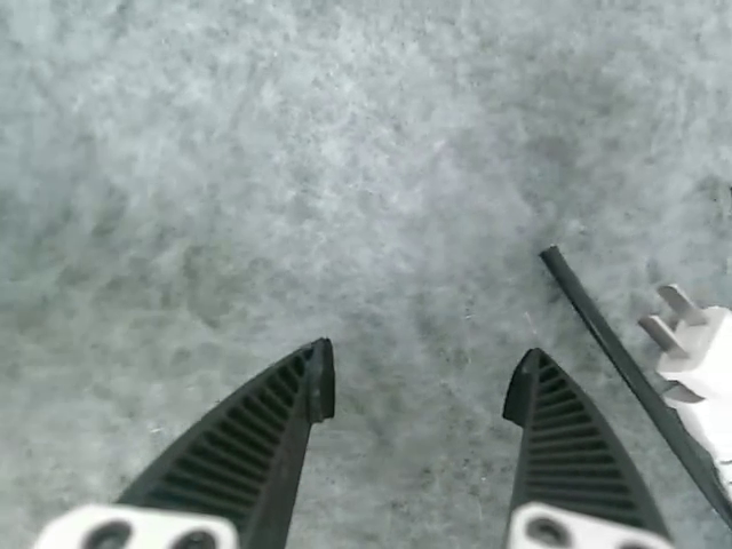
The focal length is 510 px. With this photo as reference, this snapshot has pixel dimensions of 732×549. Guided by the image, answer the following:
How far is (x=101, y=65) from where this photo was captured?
4.96 inches

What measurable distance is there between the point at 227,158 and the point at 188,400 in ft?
0.202

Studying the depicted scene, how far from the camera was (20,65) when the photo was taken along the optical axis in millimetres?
123

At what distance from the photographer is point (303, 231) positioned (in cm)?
13.4

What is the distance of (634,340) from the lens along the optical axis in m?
0.150

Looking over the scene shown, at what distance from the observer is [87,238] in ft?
0.411

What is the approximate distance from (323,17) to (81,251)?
0.278 feet

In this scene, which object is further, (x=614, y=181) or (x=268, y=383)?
(x=614, y=181)

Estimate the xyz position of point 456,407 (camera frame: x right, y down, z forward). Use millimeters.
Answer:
(22, 36, 140)

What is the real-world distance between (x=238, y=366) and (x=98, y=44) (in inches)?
3.39

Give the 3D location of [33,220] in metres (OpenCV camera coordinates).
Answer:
(-0.082, -0.013, 0.123)

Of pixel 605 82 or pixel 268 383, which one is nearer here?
pixel 268 383

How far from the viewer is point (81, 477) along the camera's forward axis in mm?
124

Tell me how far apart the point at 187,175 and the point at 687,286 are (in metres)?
0.145

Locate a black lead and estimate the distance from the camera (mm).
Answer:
(606, 327), 146 mm

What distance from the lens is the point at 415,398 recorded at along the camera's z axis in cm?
13.8

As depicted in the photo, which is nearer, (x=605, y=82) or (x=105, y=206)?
(x=105, y=206)

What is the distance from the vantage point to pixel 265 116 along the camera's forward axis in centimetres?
13.3
